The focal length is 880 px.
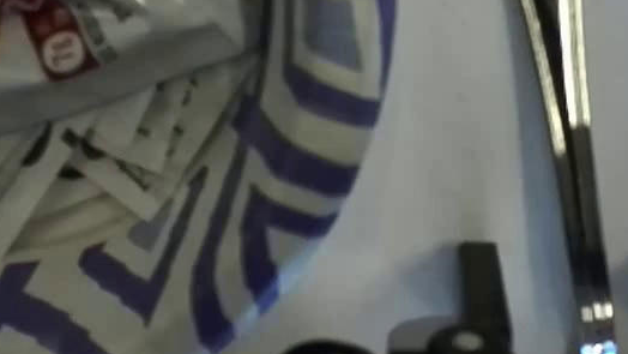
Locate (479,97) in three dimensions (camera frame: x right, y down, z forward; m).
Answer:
(0.031, -0.015, 0.161)

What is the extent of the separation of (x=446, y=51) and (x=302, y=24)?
0.125 ft

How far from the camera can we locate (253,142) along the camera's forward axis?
0.146 metres

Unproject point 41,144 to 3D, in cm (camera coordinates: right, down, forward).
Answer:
(-4.8, -0.6, 16.5)

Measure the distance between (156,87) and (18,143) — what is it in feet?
0.090

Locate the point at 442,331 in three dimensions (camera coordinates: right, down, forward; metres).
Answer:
(0.019, 0.022, 0.125)

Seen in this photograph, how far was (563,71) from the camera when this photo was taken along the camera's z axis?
0.508 feet

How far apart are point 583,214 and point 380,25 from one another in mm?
59

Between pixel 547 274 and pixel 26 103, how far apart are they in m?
0.098

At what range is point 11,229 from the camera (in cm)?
17.0

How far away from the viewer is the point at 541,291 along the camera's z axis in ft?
0.547

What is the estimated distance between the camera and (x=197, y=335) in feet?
0.464

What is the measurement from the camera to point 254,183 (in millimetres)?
140

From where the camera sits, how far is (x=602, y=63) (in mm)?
156

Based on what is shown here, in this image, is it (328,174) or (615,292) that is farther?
(615,292)

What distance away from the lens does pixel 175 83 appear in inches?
6.26

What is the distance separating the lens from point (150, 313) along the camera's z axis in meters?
0.145

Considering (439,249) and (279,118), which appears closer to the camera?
(279,118)

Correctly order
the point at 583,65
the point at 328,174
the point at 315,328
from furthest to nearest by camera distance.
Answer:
the point at 315,328, the point at 583,65, the point at 328,174

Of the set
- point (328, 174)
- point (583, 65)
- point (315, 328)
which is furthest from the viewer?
point (315, 328)

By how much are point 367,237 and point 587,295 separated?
1.72 inches

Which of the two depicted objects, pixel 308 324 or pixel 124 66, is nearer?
pixel 124 66
